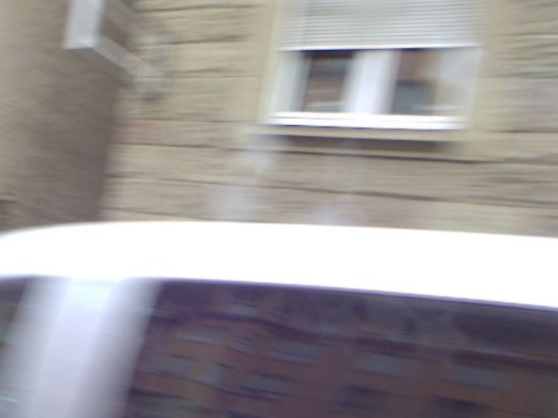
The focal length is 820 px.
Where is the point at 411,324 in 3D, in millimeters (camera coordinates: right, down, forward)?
(300, 258, 1940)

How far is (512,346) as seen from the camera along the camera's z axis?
6.06ft

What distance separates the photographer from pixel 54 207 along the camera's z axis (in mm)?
11377

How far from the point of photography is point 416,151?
6.66m

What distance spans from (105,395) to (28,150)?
30.3 feet

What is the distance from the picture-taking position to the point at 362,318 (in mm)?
1970

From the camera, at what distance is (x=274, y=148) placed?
7.12 m

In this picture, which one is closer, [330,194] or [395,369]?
[395,369]

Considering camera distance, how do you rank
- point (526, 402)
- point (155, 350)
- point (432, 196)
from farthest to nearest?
point (432, 196)
point (155, 350)
point (526, 402)

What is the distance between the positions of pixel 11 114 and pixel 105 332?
905 cm

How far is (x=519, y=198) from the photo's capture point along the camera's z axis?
630cm

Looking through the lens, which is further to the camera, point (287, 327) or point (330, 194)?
point (330, 194)

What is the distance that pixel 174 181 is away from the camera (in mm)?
7489

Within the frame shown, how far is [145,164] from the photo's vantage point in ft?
25.0

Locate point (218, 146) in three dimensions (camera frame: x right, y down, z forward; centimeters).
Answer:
(-55, -52, 738)

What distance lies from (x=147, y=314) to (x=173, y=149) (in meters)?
5.48

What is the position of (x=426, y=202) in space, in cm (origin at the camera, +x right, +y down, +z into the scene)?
(110, -3, 659)

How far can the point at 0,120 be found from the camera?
34.1 ft

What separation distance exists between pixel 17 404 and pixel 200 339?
6.84 ft

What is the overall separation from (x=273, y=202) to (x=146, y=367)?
5.09 metres

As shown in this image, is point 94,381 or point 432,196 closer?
point 94,381

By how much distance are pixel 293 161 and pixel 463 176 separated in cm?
137

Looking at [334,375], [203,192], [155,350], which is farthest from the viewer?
[203,192]
